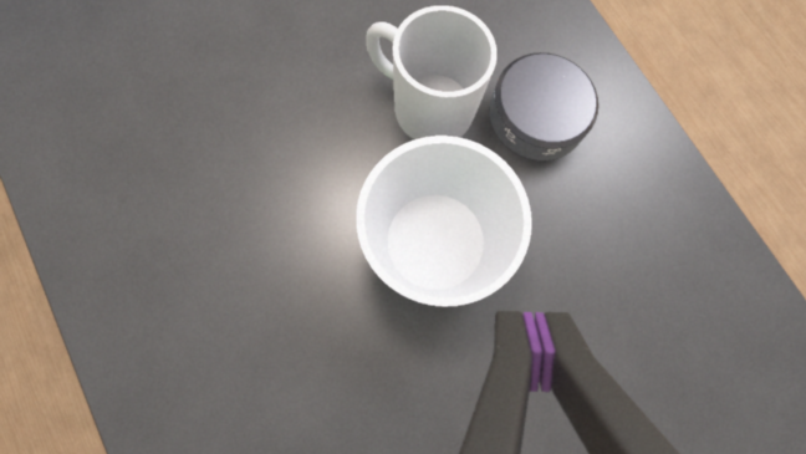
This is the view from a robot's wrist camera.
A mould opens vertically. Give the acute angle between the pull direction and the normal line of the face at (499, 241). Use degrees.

77

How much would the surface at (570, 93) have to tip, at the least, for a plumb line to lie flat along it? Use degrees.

90

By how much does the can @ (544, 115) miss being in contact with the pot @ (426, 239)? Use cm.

4.9

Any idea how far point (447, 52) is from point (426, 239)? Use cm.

14.8

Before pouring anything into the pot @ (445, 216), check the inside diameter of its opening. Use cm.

10.4

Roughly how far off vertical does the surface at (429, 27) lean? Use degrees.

1

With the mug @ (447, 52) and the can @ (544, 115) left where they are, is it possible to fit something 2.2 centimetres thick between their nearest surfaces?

No.

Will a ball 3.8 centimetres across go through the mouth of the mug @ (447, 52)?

Yes.

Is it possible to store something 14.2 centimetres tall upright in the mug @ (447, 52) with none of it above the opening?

No.

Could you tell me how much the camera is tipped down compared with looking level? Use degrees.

76

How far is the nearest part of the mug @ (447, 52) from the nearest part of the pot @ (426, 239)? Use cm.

2.2

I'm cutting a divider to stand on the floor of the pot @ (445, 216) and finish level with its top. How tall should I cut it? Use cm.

7.0

